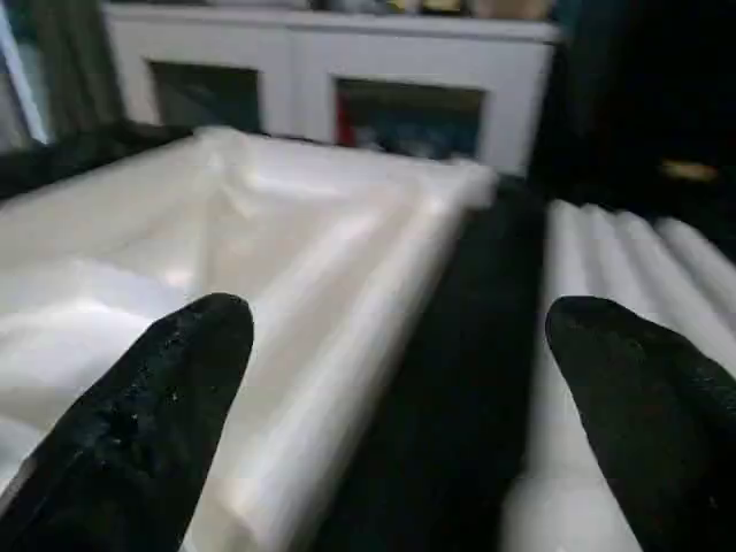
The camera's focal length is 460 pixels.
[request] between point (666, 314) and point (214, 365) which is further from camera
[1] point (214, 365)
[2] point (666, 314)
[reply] 2
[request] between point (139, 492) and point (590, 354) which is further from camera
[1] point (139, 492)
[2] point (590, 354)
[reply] 2
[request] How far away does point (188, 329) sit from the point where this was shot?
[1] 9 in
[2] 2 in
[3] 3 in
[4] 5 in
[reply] 3
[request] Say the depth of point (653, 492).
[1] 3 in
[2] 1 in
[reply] 1
